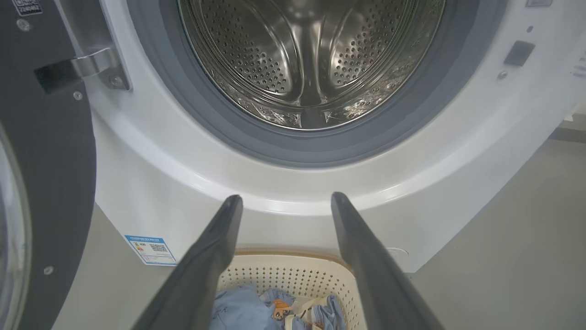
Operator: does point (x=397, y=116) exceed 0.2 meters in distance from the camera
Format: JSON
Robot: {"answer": true}
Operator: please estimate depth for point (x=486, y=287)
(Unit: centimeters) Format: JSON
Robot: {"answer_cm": 47.8}
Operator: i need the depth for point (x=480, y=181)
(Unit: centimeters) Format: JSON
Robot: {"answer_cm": 29.7}
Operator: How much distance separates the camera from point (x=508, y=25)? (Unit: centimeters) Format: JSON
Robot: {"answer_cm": 19.4}
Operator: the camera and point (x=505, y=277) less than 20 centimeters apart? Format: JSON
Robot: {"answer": false}
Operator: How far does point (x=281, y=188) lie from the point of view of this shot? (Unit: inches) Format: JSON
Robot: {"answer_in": 12.9}
